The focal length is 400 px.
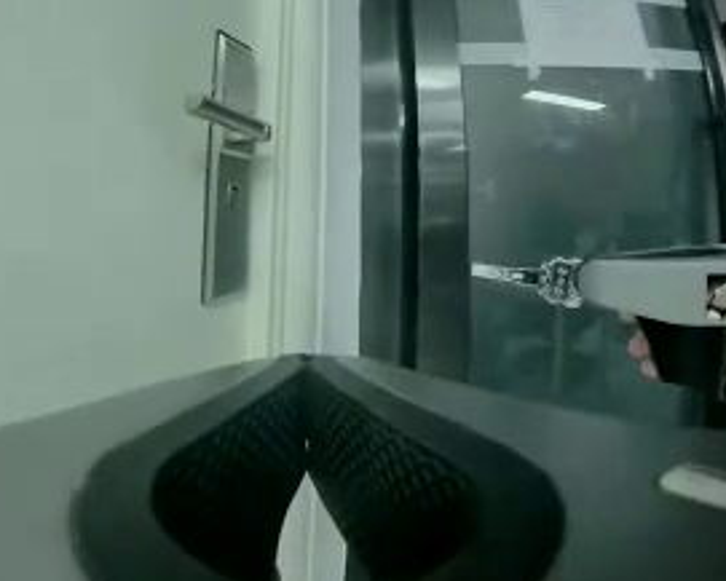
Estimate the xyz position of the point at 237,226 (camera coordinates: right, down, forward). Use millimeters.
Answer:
(-150, -73, 465)

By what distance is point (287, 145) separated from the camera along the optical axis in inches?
19.72

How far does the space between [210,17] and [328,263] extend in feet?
1.246

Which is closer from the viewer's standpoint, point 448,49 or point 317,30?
point 317,30

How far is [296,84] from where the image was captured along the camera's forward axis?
49.4cm

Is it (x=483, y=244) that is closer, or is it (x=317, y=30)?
(x=317, y=30)

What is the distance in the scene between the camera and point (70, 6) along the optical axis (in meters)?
0.220

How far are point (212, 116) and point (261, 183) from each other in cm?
16.2

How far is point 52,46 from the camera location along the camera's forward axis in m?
0.218

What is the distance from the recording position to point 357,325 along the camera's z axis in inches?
30.88

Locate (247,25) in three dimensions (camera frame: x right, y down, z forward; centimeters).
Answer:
(-14.7, -34.1, 43.1)

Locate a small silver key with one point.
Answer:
(531, 274)

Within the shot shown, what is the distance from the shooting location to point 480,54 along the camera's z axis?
73.9 centimetres

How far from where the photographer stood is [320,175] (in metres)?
0.549

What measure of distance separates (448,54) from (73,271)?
2.603 ft

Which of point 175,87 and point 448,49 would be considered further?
point 448,49

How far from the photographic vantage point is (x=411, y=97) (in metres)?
0.768

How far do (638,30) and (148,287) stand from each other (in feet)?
3.364
